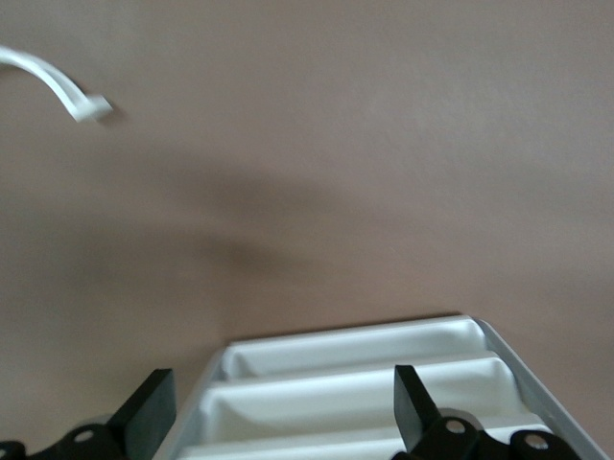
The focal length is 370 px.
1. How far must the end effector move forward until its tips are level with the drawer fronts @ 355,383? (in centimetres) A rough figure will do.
15 centimetres.
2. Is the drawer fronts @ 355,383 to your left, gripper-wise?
No.
